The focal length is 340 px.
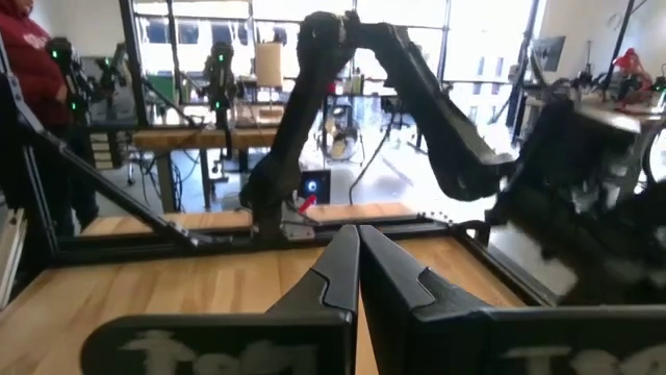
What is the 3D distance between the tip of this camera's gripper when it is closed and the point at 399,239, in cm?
57.3

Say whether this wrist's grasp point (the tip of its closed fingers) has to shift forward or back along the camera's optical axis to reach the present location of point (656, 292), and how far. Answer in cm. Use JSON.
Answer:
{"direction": "forward", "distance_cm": 12.6}

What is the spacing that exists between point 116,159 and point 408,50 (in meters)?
1.583

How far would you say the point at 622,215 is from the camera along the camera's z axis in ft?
0.892

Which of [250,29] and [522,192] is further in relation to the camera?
[250,29]

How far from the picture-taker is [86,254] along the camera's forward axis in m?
0.555

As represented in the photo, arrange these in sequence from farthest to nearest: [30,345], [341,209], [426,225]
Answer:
[341,209] > [426,225] > [30,345]

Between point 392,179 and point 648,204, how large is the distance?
327.5 cm

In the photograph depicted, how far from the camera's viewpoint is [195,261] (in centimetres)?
57.4

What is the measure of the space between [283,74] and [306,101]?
170.6cm

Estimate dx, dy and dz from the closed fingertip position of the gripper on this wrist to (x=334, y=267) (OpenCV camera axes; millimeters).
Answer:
(-10, -1, -35)

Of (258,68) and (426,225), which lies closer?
(426,225)

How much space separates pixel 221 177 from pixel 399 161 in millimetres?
2205

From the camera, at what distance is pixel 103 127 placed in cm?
149.2

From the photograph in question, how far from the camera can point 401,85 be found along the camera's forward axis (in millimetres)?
378

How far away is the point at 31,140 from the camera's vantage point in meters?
0.476

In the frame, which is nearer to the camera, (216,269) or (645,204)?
(645,204)

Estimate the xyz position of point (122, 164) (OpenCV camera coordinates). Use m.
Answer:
(-0.962, -0.096, 1.549)

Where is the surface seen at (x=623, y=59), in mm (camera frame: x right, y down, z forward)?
(2374, -1011, 2713)

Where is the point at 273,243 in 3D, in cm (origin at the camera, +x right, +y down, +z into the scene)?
(-10.4, 10.5, 61.3)

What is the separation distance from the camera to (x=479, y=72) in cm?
470.3

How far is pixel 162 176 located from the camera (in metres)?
1.560

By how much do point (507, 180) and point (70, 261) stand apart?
65.3 cm

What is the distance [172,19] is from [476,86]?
3.914m

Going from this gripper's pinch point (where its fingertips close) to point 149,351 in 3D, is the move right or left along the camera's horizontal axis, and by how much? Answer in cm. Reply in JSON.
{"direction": "left", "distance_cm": 2.9}

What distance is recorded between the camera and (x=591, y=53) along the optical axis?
3381mm

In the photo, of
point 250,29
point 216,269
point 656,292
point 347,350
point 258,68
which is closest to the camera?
point 347,350
